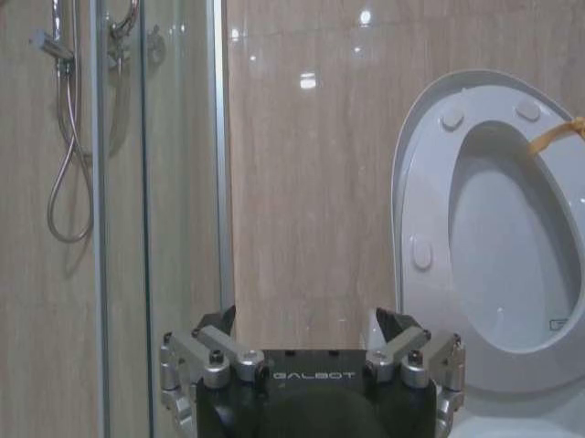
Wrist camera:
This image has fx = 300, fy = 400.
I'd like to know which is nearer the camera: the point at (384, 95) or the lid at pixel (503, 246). lid at pixel (503, 246)
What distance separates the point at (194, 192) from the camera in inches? 28.6
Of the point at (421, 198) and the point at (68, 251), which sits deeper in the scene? point at (68, 251)
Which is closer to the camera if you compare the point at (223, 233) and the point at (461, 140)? point at (461, 140)
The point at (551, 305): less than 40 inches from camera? yes
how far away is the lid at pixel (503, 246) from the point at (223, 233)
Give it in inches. 27.2
